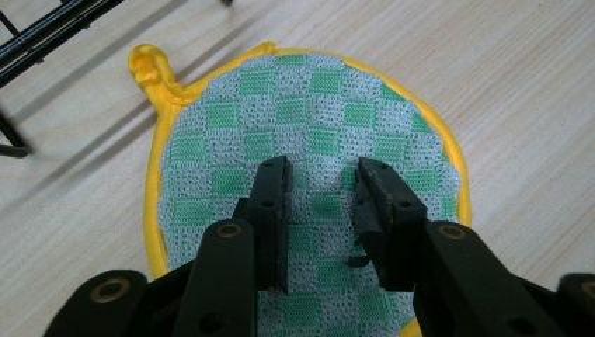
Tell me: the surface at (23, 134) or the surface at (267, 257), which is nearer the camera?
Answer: the surface at (267, 257)
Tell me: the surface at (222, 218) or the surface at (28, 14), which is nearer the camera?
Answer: the surface at (222, 218)
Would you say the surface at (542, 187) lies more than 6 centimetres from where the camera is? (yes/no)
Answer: yes
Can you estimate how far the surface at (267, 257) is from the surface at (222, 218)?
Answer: 3.4 centimetres
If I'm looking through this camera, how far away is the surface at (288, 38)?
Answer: 13.8 centimetres
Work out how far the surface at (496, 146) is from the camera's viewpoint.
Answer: 13.6 centimetres
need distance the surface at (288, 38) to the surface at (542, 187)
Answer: 13.2 centimetres
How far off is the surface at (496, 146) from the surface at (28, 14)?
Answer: 21.6 centimetres
